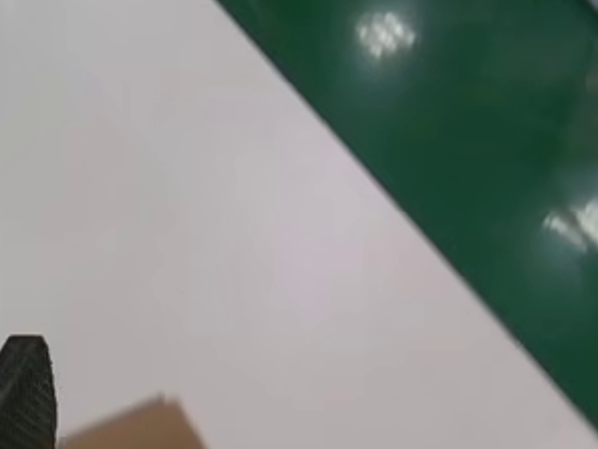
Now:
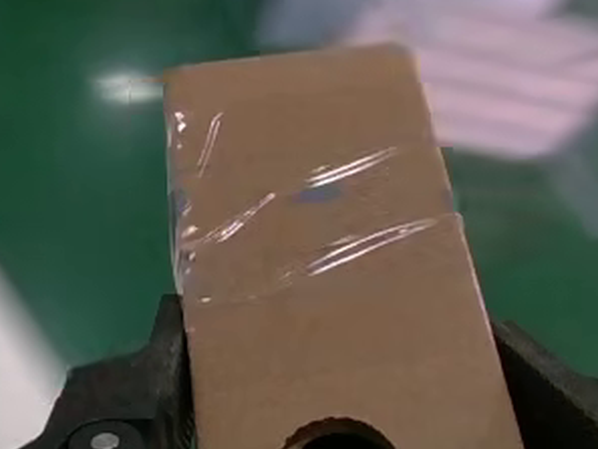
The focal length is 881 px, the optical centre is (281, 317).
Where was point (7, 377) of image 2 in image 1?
[373, 231]
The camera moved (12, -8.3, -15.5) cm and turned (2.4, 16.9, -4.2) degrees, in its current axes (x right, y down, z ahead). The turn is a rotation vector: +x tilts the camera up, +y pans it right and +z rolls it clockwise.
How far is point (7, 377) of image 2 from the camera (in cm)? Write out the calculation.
Match in image 1: (373, 231)
Lens distortion: small
Without the rotation = (373, 231) rotated by (-2.4, -16.9, 4.2) degrees = (116, 265)
Parallax in y = 265 - 377 = -112 px
Pixels from centre = 265 - 317 = -52 px
Depth = (focal length · move down - pixels from centre · move ahead) / parallax = (881 · (-8.3) - (-52) · (-15.5)) / (-112) = (-7312.3 - 806) / (-112) = -8118.3 / (-112) = 72.5 cm
